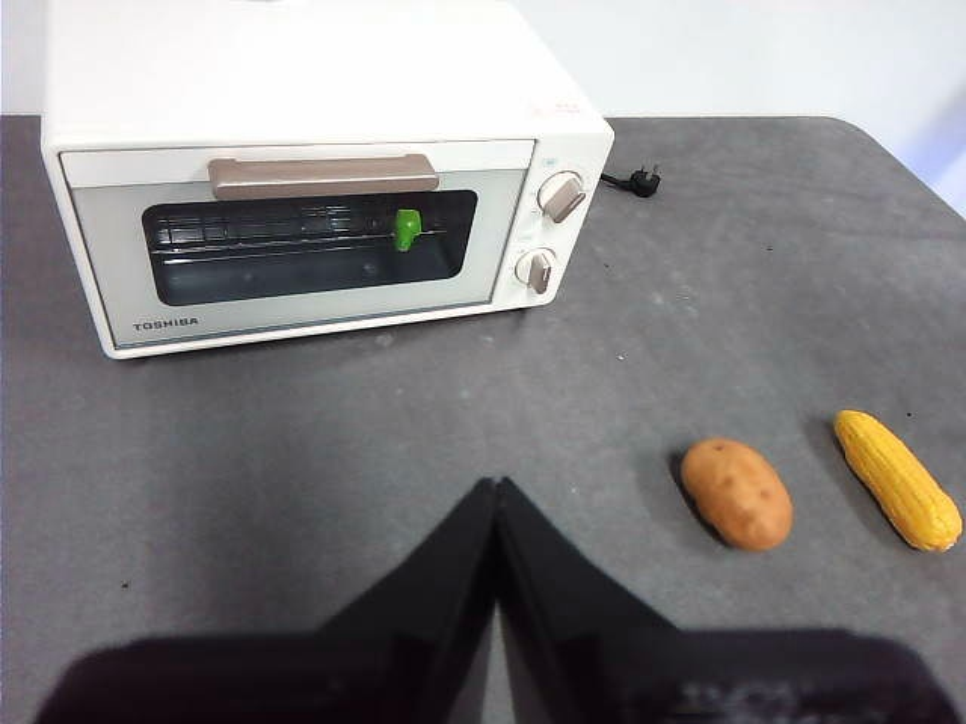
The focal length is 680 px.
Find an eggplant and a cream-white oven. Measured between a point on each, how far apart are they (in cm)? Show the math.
Eggplant: pixel (406, 230), depth ≈ 50.4 cm
Cream-white oven: pixel (326, 165), depth ≈ 41.8 cm
Gap in the image plane ≈ 4.4 cm
Depth gap = 50.4 − 41.8 = 8.6 cm
Total distance = √(gap in the image plane² + depth gap²) = √(4.4² + 8.6²) = 9.7 cm
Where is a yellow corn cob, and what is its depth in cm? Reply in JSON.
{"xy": [897, 477], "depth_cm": 56.0}
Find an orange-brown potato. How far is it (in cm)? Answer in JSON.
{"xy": [735, 493], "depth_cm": 49.8}
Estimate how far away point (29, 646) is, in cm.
38.8
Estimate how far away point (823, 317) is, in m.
0.74
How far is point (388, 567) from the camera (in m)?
0.46
